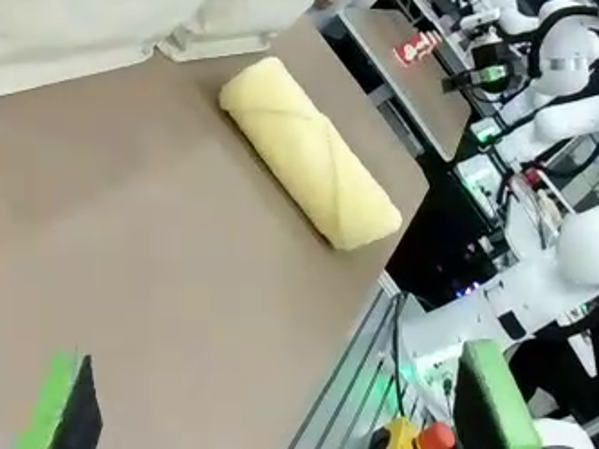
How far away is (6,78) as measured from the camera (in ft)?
1.316

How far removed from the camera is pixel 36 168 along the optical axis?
1.324 feet

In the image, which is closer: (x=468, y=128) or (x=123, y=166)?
(x=123, y=166)

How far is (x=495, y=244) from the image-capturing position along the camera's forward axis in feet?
6.709

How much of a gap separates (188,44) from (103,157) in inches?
8.73

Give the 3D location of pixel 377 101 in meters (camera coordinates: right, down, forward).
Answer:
(0.258, -0.397, 2.092)

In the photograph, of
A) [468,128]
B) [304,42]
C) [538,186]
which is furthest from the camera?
[538,186]

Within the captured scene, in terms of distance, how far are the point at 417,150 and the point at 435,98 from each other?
0.311m

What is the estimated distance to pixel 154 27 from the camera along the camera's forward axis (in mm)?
515

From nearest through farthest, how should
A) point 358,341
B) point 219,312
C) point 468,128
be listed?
point 219,312, point 358,341, point 468,128

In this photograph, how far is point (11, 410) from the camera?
29.6 centimetres

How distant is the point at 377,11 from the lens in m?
2.436

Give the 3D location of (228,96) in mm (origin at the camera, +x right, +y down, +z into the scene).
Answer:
(-71, -127, 640)

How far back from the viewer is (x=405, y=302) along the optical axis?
1.135m

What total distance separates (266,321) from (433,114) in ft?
5.859

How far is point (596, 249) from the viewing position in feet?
2.827

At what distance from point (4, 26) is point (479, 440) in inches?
13.40

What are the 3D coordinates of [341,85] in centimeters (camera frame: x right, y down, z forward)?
(7.1, -22.9, 106.1)

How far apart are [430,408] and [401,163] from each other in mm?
401

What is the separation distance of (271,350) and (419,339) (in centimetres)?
57.4

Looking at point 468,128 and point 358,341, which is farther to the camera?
point 468,128

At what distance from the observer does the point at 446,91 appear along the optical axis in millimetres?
2571
